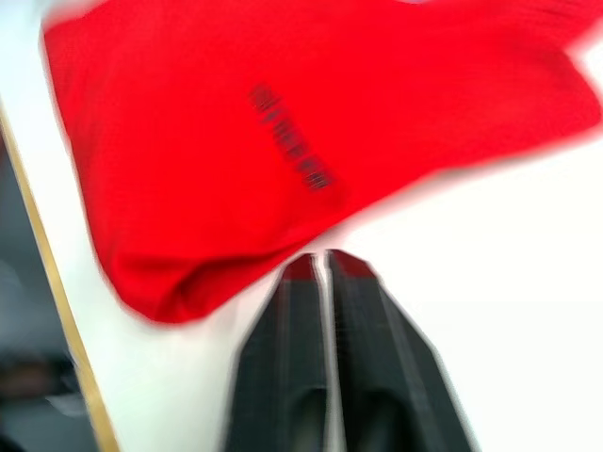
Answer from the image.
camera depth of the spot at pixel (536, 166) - 0.12 m.
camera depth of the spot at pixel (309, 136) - 0.15 m.
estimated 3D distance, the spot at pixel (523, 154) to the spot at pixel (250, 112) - 0.11 m.
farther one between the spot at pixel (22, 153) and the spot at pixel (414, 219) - The spot at pixel (22, 153).
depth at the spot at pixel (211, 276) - 0.12 m.
